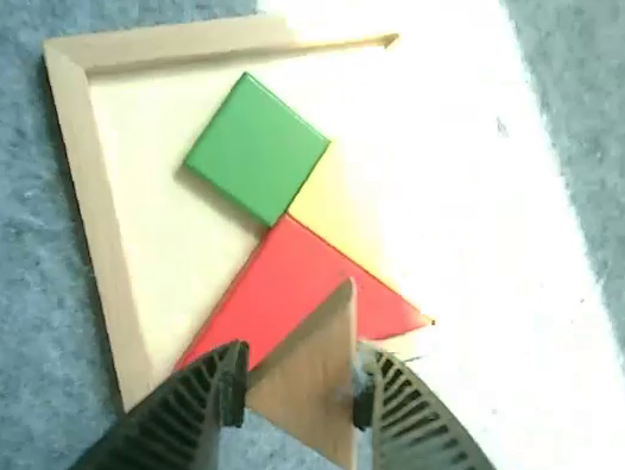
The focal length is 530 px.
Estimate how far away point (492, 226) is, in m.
0.21
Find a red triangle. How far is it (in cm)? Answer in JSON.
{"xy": [288, 286], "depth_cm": 17.9}
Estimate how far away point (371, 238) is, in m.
0.19
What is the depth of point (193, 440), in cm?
9.2
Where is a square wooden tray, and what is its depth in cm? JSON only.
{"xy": [75, 150], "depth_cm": 16.2}
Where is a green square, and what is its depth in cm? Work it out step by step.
Position in the image: (258, 149)
Opposite edges: (211, 117), (304, 184)
Span in the image = √((304 - 211)² + (184 - 117)²) = 115 px
True span ≈ 3.6 cm
Distance from the camera = focal length · true span / span in the image = 530 · 3.6 / 115 = 16.6 cm
